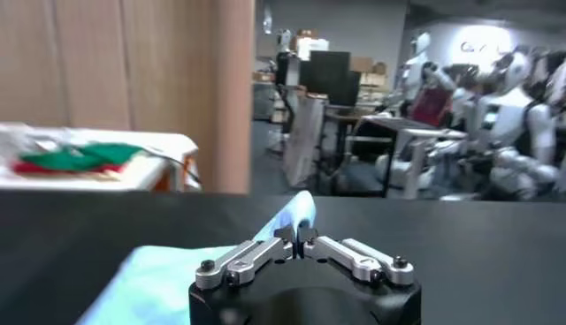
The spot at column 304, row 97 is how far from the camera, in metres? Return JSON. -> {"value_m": 2.82}
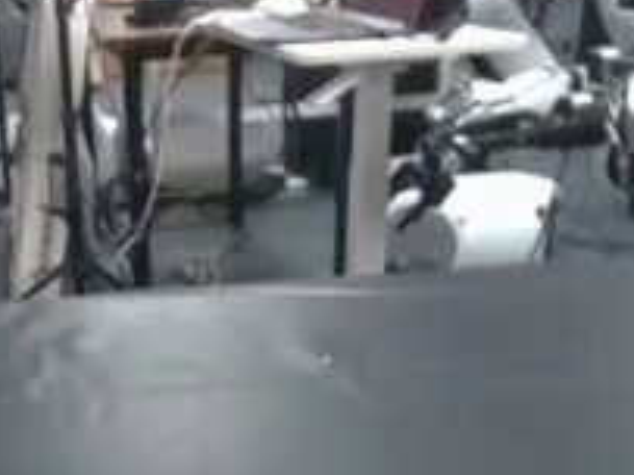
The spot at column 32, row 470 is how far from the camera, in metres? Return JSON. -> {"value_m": 0.42}
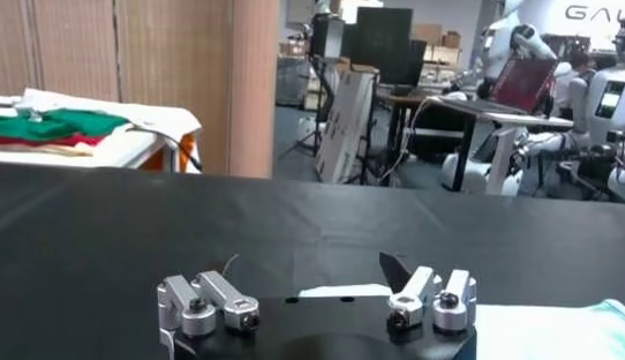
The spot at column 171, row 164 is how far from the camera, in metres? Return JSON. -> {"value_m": 1.12}
